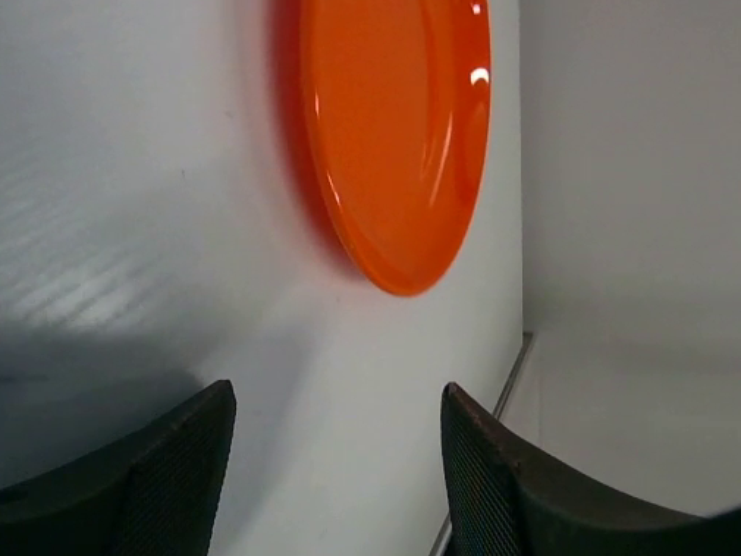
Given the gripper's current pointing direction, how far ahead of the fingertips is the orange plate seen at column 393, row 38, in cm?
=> 12.2 cm along the approach axis.
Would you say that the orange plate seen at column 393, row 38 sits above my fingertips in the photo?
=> Yes.
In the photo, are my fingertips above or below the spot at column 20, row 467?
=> In the photo, the fingertips are above the spot at column 20, row 467.
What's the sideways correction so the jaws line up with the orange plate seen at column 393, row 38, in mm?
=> Should be 18 mm to the right.
